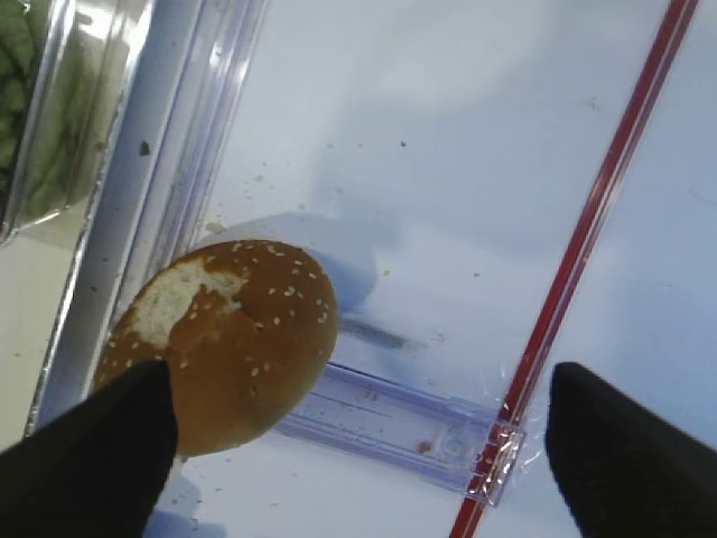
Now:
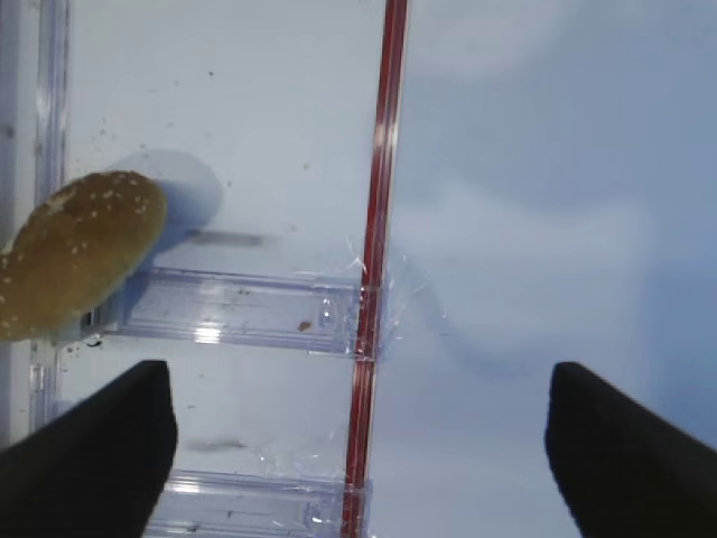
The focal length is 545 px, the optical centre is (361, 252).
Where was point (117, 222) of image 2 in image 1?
[300, 335]
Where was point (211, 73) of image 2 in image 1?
[403, 145]
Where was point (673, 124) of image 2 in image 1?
out of view
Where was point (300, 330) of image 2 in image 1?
[418, 450]
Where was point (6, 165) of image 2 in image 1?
[130, 187]
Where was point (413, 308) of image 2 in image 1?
[546, 455]
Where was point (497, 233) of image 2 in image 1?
[659, 397]
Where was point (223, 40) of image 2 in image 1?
[428, 113]
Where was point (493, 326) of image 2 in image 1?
hidden
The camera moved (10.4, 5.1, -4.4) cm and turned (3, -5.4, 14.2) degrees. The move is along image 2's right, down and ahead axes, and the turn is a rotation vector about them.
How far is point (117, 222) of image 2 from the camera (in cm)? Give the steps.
In image 1: (300, 335)
Lens distortion: small
Without the rotation = (300, 335) rotated by (-3, 5.4, -14.2) degrees = (377, 370)
Shift in x = 377 − 117 = 260 px
Pixels from centre = 377 − 361 = 16 px
Depth = (focal length × move right − pixels from centre × move ahead) ÷ shift = (545 × 10.4 − 16 × (-4.4)) ÷ 260 = (5668 − (-70.4)) ÷ 260 = 5738.4 ÷ 260 = 22.1 cm
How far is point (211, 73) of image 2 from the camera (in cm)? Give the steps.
In image 1: (403, 145)
Lens distortion: small
Without the rotation = (403, 145) rotated by (-3, 5.4, -14.2) degrees = (430, 160)
Shift in x = 430 − 211 = 219 px
Pixels from centre = 430 − 361 = 69 px
Depth = (focal length × move right − pixels from centre × move ahead) ÷ shift = (545 × 10.4 − 69 × (-4.4)) ÷ 219 = (5668 − (-303.6)) ÷ 219 = 5971.6 ÷ 219 = 27.3 cm
